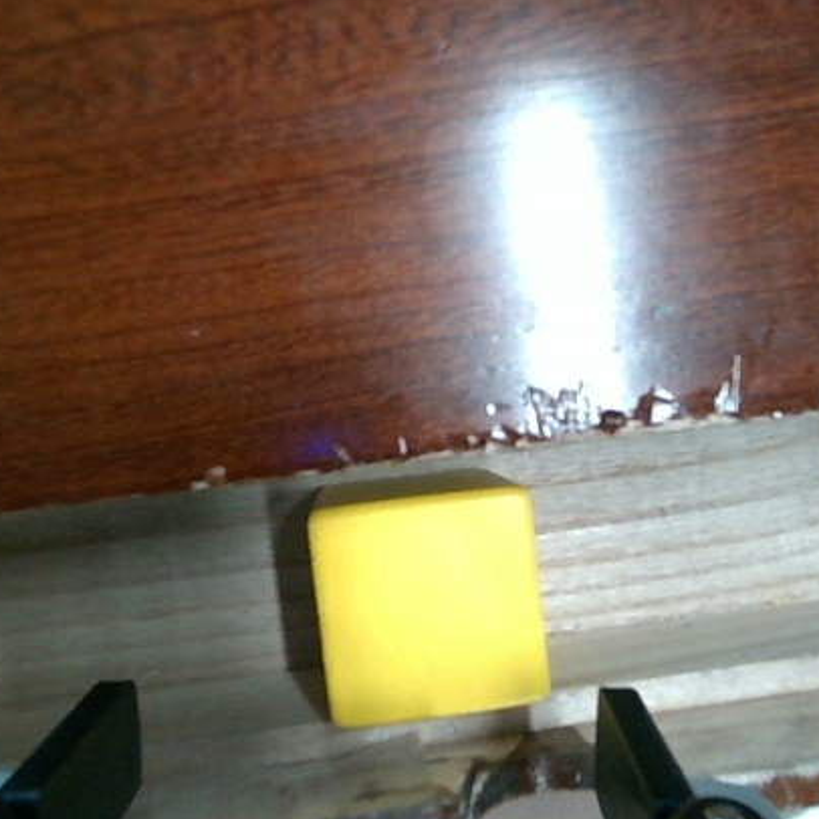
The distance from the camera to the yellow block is 18.1 cm.
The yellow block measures 5.1 cm across.
